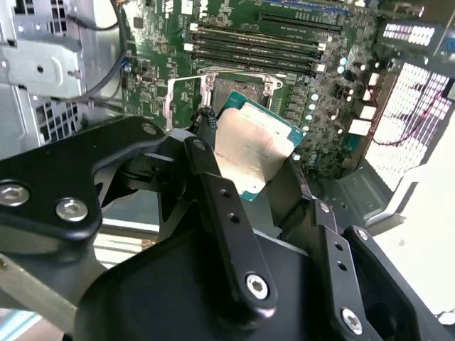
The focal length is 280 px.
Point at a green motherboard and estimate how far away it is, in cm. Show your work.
Position in the image: (297, 56)
Endpoints: (123, 84), (364, 89)
Size in the image = sqrt((364 - 123)**2 + (89 - 84)**2) = 241 px
Real size ~ 29.2 cm
Distance from the camera = focal length * real size / size in the image = 280 * 29.2 / 241 = 33.9 cm
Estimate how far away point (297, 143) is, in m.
0.154
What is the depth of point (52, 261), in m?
0.062
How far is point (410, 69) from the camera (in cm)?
27.7
